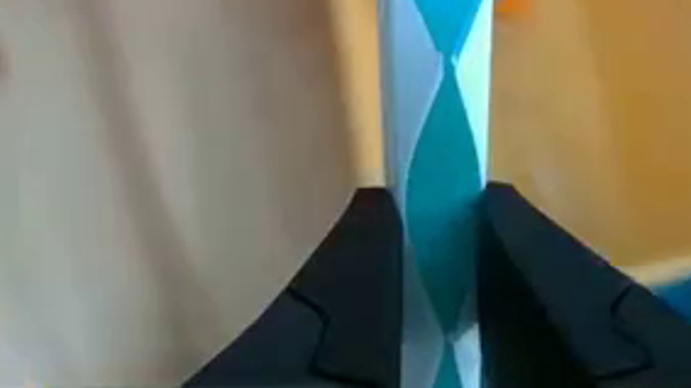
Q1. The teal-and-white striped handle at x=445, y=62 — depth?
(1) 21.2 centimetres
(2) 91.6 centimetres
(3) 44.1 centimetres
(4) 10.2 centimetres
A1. (4)

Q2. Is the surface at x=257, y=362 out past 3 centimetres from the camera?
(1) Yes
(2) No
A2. (1)

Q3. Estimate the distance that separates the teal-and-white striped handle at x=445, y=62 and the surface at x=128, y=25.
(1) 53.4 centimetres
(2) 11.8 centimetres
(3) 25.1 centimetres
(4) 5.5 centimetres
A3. (3)

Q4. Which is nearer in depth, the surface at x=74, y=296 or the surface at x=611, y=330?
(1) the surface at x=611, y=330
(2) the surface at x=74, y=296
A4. (1)

